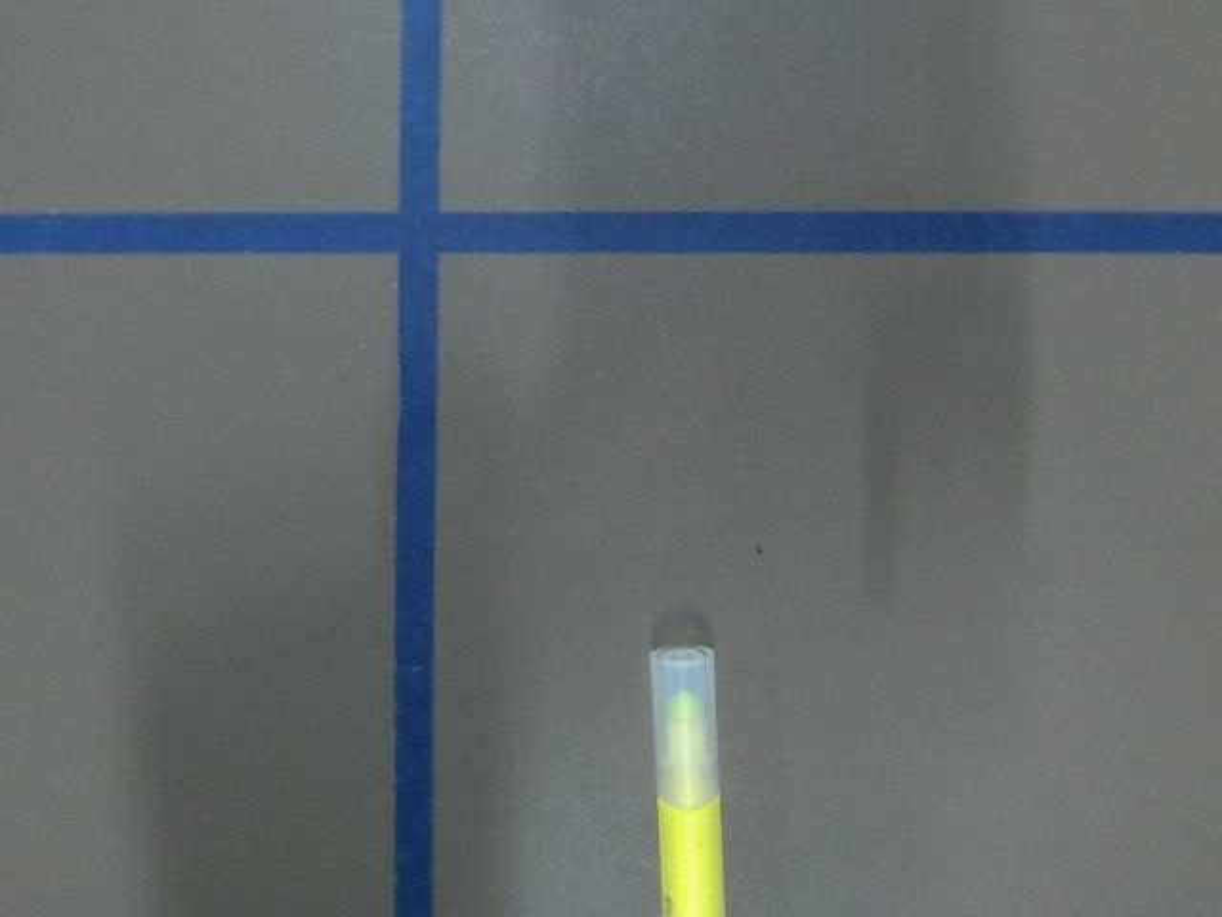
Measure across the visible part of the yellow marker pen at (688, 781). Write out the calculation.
True size ≈ 1.5 cm
Edges: (658, 783), (717, 780)
Apparent size = √((717 − 658)² + (783 − 780)²) = 59 px
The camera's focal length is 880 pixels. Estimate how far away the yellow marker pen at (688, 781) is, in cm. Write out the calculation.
Distance = focal length × true size / apparent size = 880 × 1.5 / 59 = 22.4 cm
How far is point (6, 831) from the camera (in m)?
0.223
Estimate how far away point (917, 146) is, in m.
0.209
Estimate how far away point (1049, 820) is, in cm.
22.0
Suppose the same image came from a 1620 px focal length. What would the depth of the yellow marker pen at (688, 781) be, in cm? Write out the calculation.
Distance = focal length × true size / apparent size = 1620 × 1.5 / 59 = 41.2 cm
